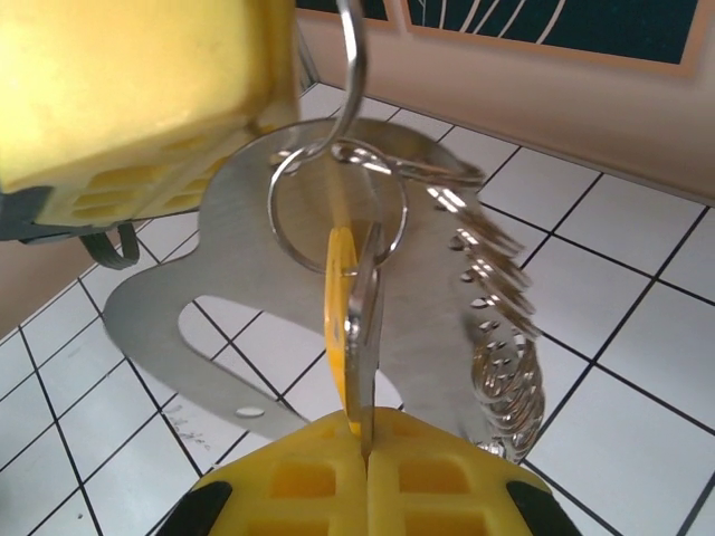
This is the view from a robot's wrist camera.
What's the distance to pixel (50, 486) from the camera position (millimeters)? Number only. 451
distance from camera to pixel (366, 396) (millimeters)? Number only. 79
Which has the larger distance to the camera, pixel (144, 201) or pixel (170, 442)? pixel (170, 442)
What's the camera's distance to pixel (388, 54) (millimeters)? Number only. 622
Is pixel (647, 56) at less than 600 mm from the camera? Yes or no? Yes
